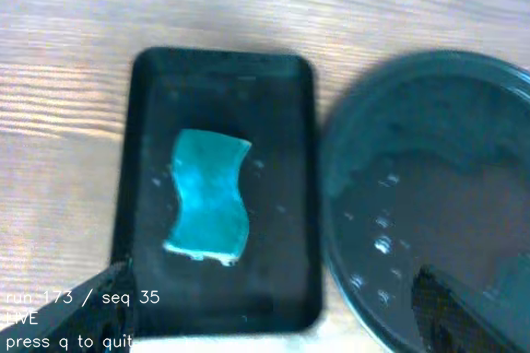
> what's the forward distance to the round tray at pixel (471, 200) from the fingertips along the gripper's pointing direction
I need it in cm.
The approach depth from the fingertips to the round tray at pixel (471, 200) is about 25.9 centimetres.
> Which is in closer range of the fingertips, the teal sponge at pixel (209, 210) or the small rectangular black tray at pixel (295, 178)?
Weighing the teal sponge at pixel (209, 210) against the small rectangular black tray at pixel (295, 178), the one closer to the hand is the teal sponge.
